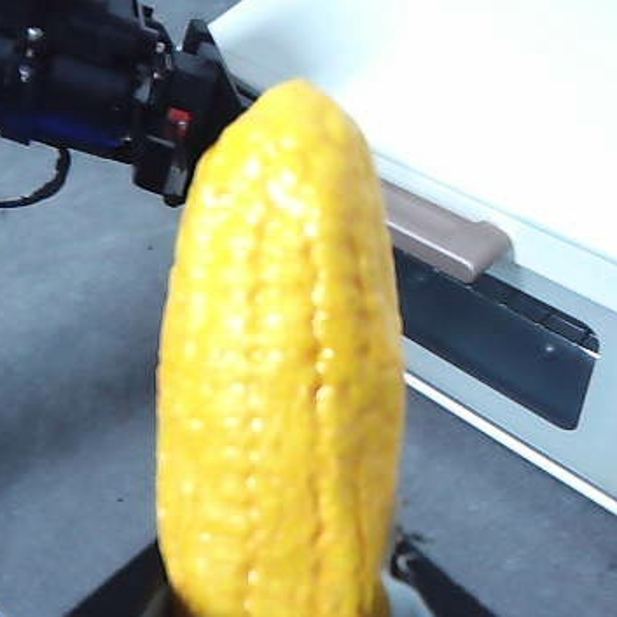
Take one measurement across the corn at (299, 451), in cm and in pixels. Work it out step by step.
Physical size ≈ 3.3 cm
Edges: (158, 451), (399, 451)
Apparent size = 399 − 158 = 241 px
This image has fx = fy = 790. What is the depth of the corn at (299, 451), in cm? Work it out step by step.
Distance from the camera = focal length × physical size ÷ apparent size = 790 × 3.3 ÷ 241 = 10.8 cm
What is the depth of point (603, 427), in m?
0.386
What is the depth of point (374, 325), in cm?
10.4
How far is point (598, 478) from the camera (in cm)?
41.8
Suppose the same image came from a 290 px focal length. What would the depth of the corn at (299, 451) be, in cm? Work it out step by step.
Distance from the camera = focal length × physical size ÷ apparent size = 290 × 3.3 ÷ 241 = 4.0 cm
